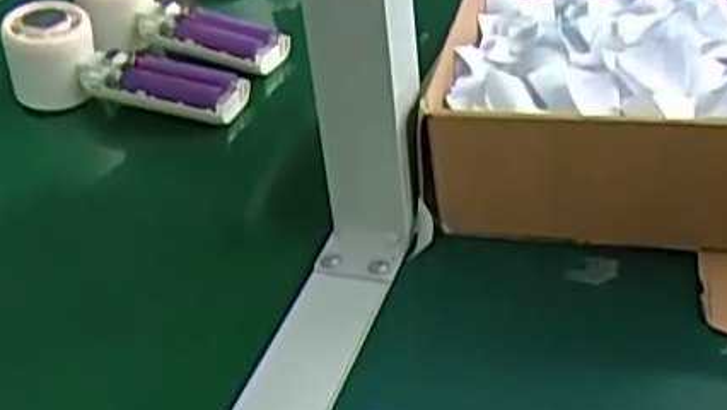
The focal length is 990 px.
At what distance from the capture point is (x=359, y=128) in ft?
1.582

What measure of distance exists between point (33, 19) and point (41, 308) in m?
0.190

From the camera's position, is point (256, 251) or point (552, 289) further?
point (256, 251)

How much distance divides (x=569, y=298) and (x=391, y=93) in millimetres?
126

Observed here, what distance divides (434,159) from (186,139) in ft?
0.682

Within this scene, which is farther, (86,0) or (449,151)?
(86,0)

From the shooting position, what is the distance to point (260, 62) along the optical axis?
2.178ft

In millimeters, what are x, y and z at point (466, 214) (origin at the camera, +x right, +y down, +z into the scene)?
(51, 5, 488)

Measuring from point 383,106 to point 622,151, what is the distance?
0.112 metres

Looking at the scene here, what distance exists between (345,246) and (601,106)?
14.2cm

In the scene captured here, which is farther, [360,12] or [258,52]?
[258,52]

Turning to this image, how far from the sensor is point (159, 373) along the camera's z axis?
65.2 centimetres

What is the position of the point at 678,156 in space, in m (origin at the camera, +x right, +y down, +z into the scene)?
(0.141, -0.022, 0.441)

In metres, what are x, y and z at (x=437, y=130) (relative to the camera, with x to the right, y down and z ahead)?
(0.034, -0.034, 0.454)

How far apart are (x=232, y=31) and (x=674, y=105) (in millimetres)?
322

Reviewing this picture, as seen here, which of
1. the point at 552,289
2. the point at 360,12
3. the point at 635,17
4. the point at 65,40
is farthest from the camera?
the point at 65,40

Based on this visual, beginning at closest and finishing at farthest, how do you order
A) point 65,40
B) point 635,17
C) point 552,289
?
point 552,289
point 635,17
point 65,40

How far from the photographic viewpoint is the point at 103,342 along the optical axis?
25.70 inches

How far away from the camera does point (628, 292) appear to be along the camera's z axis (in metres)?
0.453

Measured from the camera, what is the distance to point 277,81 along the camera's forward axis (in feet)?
2.249

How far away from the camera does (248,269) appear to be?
0.582 m

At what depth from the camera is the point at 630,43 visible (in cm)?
50.0

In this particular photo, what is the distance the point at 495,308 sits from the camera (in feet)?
1.495
